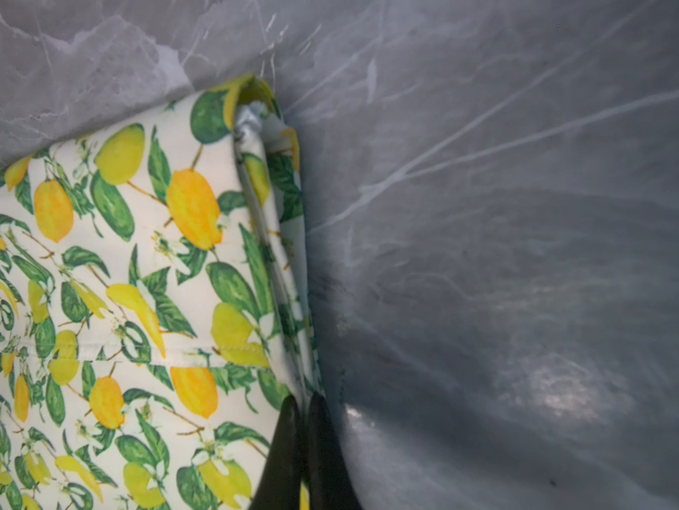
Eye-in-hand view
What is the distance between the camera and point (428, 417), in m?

Around 0.097 metres.

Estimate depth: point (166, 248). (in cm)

Around 9.3 centimetres.

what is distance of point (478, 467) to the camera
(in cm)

Around 9.5 centimetres.

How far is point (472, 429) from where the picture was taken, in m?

Around 0.094 metres.

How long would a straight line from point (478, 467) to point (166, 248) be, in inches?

Around 4.7 inches.

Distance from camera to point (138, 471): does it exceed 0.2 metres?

No.

